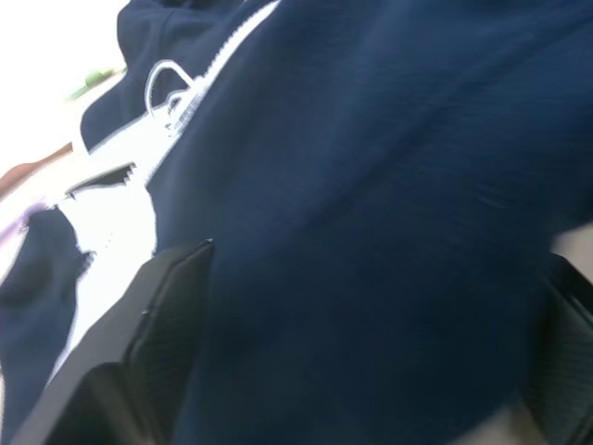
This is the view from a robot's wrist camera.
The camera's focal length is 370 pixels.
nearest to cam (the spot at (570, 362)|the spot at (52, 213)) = spot at (570, 362)
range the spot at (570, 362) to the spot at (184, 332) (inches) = 3
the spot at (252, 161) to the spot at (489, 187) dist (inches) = 2
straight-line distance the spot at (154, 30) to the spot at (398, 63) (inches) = 6
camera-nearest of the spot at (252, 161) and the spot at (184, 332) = spot at (184, 332)
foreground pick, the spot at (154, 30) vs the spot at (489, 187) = spot at (489, 187)
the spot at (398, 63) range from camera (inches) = 3
